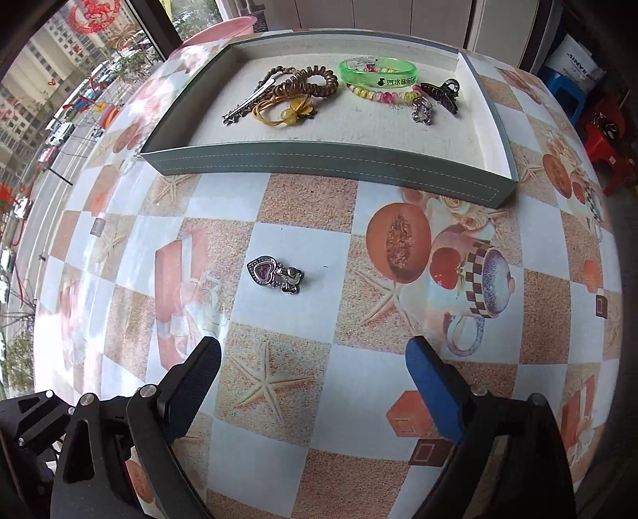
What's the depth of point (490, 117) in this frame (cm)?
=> 12.8 cm.
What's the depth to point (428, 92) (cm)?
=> 16.1 cm.
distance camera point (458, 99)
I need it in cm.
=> 16.5 cm.
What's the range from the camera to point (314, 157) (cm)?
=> 14.1 cm.
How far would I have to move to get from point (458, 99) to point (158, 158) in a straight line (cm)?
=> 28.4 cm.
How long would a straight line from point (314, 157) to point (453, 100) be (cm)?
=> 16.3 cm.
